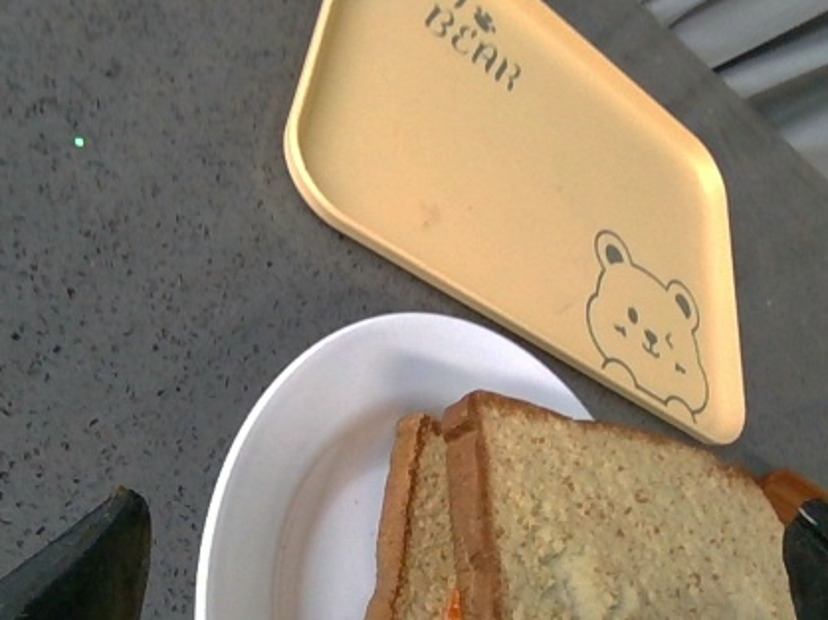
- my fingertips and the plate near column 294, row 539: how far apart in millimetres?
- 159 mm
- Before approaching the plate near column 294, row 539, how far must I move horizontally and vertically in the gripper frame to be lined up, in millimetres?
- 39 mm left / 107 mm down
